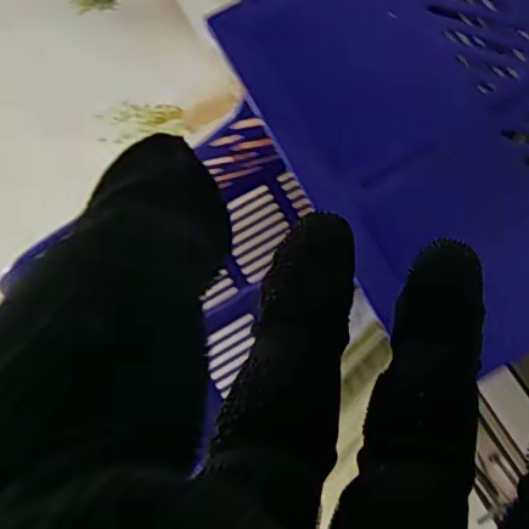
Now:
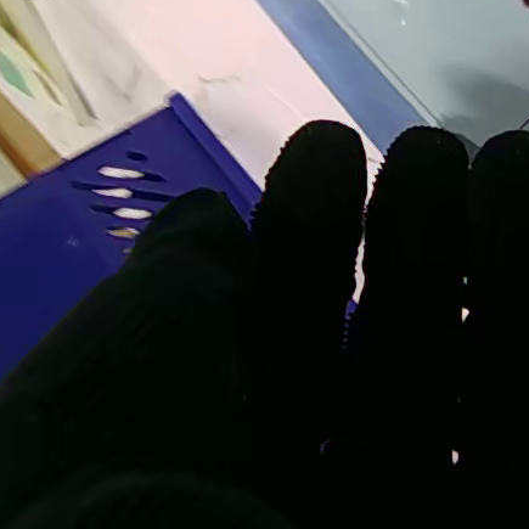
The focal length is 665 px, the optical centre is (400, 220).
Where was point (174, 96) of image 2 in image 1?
out of view
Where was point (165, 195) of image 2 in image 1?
out of view
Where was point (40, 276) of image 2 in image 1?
[362, 44]
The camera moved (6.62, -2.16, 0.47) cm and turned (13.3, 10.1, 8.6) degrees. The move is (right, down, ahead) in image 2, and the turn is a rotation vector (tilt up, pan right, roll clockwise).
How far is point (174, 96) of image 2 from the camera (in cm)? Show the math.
Match in image 1: out of view, so can't triangulate
Estimated depth ≈ 26.6 cm
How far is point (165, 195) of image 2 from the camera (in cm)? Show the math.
Match in image 1: out of view, so can't triangulate
Estimated depth ≈ 25.5 cm
